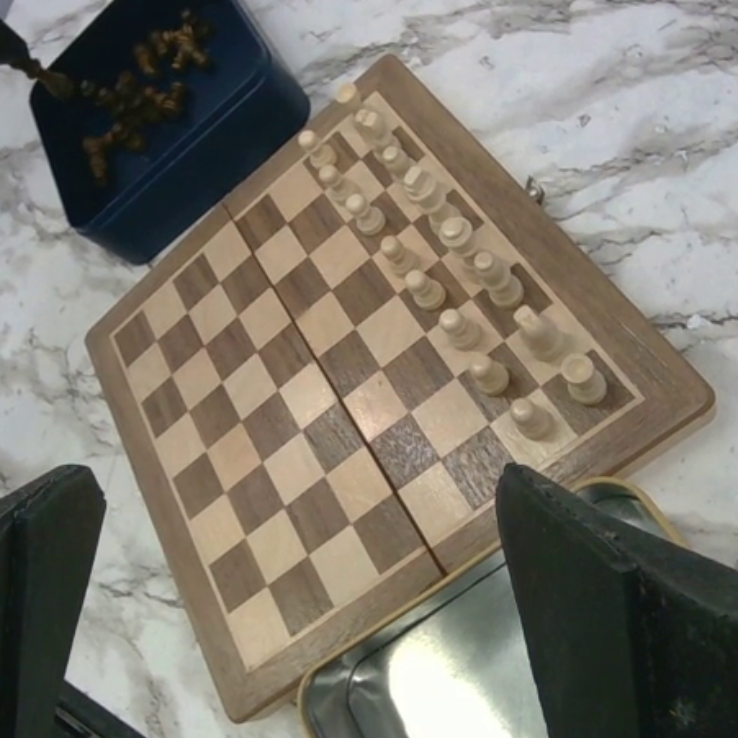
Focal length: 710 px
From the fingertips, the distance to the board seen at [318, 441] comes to 242 mm.
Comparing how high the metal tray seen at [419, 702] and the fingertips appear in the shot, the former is lower.
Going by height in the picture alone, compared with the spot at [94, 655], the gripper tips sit higher.
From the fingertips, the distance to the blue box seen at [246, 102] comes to 370 mm.
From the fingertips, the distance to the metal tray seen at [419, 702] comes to 250 mm.
